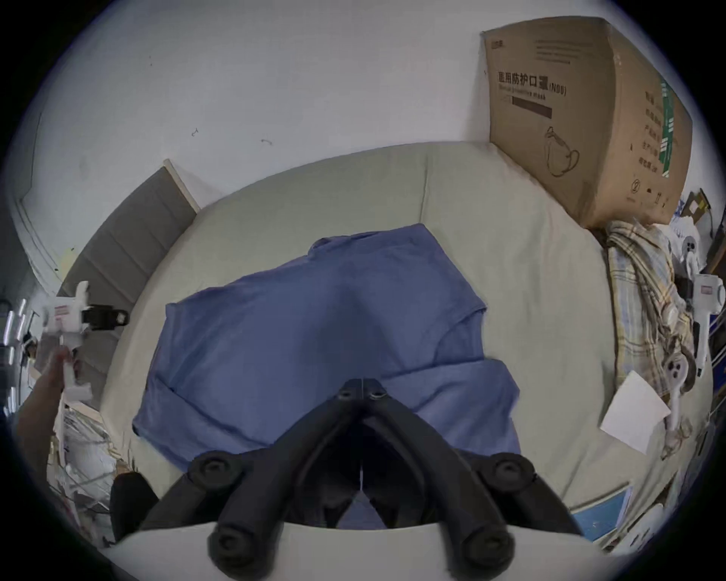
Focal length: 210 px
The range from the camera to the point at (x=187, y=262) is 55.1 cm.
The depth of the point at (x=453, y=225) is 35.5 cm.
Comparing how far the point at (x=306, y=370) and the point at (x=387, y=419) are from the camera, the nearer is the point at (x=387, y=419).
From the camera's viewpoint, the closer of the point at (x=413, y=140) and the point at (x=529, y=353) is the point at (x=529, y=353).
